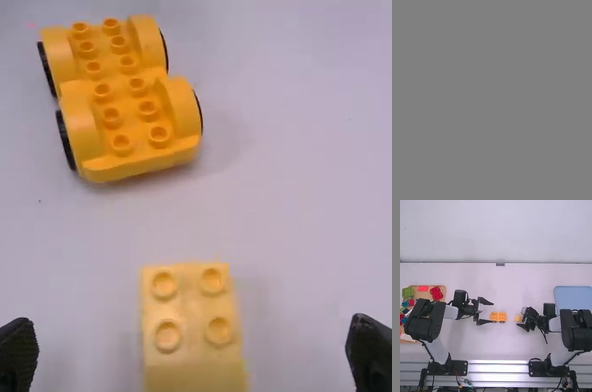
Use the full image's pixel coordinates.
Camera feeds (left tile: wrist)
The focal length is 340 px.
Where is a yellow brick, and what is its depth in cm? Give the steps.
Pixel: (192, 337)
Edge pixels: (141, 341), (242, 337)
Apparent size = √((242 − 141)² + (341 − 337)²) = 101 px
Physical size ≈ 3.1 cm
Distance from the camera = focal length × physical size ÷ apparent size = 340 × 3.1 ÷ 101 = 10.4 cm
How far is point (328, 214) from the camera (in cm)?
16.1
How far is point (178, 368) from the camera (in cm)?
10.0
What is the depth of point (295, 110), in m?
0.20
